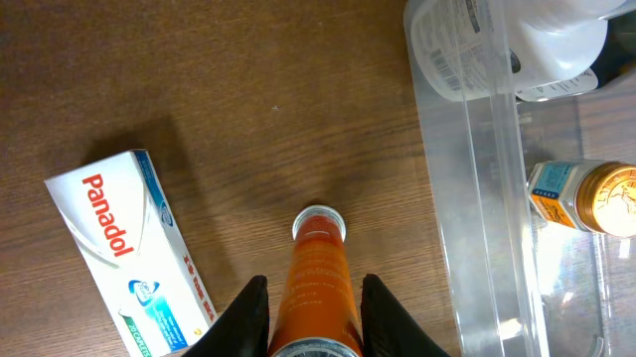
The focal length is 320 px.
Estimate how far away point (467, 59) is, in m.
0.15
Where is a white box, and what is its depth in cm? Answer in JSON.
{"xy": [109, 198], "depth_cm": 18.0}
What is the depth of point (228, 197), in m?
0.21
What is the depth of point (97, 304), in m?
0.21
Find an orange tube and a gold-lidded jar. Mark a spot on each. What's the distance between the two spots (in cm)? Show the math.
Orange tube: pixel (316, 323), depth ≈ 8.0 cm
Gold-lidded jar: pixel (606, 192), depth ≈ 16.8 cm
Gap across the image ≈ 15.5 cm
Depth gap = 16.8 − 8.0 = 8.8 cm
Straight-line distance = √(gap across the image² + depth gap²) = √(15.5² + 8.8²) = 17.8 cm
